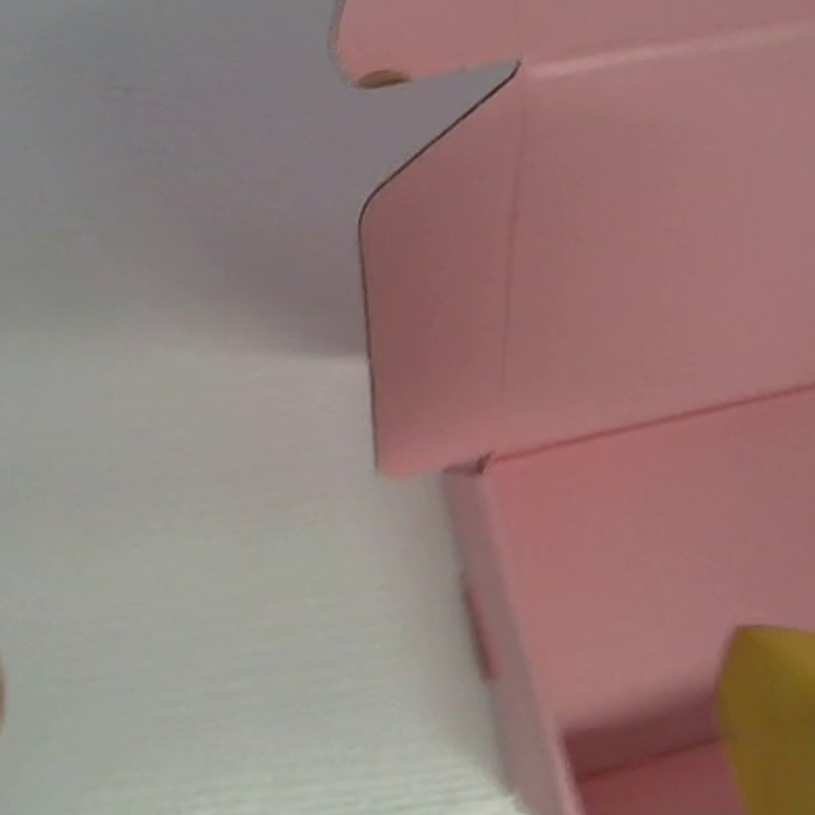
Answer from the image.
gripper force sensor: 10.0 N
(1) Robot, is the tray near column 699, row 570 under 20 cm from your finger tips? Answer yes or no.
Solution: Yes.
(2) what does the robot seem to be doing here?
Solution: Possibly putting a yellow item in a box, or taking it out
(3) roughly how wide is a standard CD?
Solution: About 12 cm across
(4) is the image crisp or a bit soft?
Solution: It's a bit soft and grainy, with no really crisp detail.
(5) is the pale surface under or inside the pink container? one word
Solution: Under
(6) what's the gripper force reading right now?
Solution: The gripper force reads 10.0 N.
